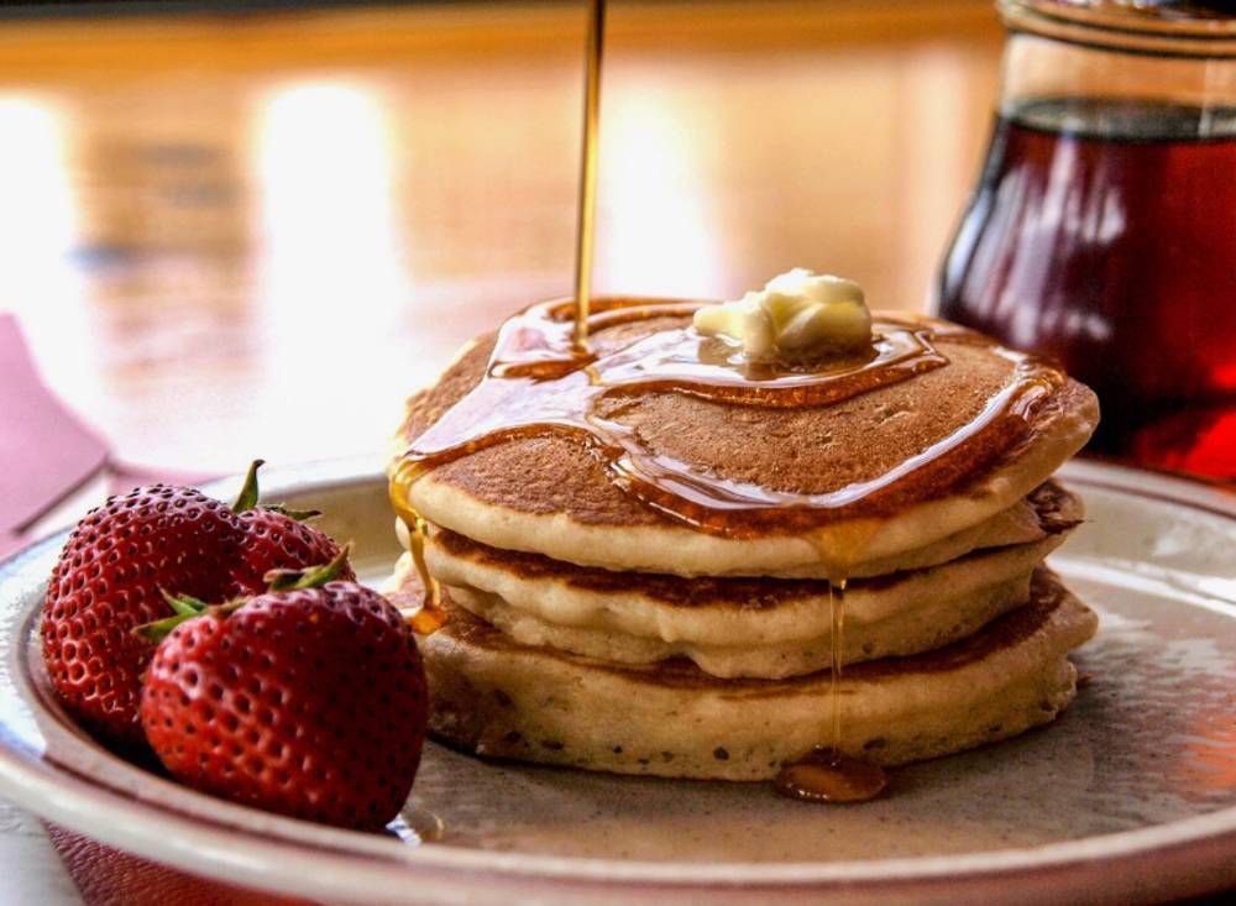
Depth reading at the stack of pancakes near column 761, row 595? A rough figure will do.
0.46 meters

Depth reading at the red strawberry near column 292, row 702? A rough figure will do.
0.42 meters

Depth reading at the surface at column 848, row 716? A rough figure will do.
0.47 meters

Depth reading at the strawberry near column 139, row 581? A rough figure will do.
0.45 meters

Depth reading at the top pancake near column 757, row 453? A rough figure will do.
0.47 meters

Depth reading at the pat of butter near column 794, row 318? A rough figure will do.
0.50 meters

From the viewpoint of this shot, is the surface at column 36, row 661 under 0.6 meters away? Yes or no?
yes

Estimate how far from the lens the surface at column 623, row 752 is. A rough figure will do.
0.47 meters

